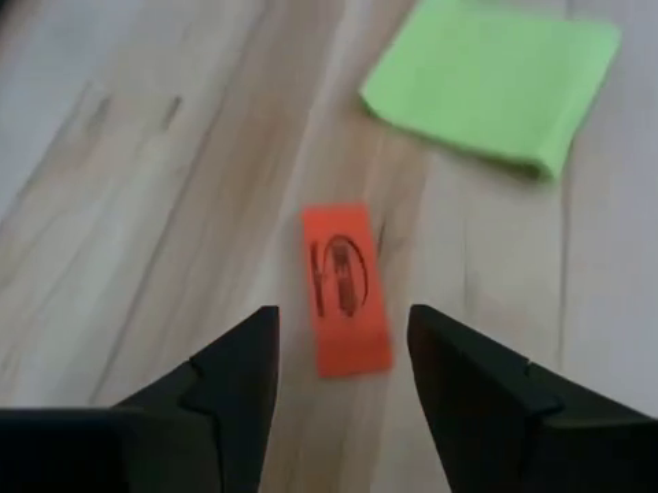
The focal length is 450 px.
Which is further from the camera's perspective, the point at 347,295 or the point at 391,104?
the point at 391,104

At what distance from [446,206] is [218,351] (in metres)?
0.093

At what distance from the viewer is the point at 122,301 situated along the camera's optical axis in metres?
0.129

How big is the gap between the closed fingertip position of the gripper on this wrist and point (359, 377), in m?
0.019

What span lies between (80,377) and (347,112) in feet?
0.398

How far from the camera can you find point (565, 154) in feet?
0.501

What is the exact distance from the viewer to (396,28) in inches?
7.15

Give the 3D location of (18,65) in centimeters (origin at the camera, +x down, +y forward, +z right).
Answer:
(-7.3, 17.3, -12.6)

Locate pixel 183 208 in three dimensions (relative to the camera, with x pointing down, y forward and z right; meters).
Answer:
(-0.012, 0.143, -0.048)

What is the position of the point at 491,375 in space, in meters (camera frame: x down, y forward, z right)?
(0.020, 0.071, 0.025)

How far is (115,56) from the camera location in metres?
0.175

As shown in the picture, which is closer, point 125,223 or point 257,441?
point 257,441

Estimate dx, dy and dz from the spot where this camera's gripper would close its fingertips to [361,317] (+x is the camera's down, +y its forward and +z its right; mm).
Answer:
(-1, 15, 4)

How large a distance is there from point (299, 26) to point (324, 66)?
25 mm

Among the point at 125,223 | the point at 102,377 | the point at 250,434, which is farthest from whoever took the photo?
the point at 125,223

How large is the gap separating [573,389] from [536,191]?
0.310 feet

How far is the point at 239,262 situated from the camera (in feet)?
0.443

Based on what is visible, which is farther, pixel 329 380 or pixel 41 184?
pixel 41 184

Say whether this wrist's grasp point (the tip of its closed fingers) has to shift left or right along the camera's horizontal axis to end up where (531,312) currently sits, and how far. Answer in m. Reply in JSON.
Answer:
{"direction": "right", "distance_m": 0.053}

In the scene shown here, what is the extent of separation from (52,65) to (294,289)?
139mm

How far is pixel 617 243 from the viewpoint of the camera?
13.9cm

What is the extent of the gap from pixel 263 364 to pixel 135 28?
0.166 meters

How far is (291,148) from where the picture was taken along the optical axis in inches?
6.07

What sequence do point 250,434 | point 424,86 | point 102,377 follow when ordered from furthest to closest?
point 424,86
point 102,377
point 250,434

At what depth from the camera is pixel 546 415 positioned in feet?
0.194

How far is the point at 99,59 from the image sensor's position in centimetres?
17.4

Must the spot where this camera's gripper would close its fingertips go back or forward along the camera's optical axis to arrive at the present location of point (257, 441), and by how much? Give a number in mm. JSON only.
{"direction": "back", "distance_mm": 29}
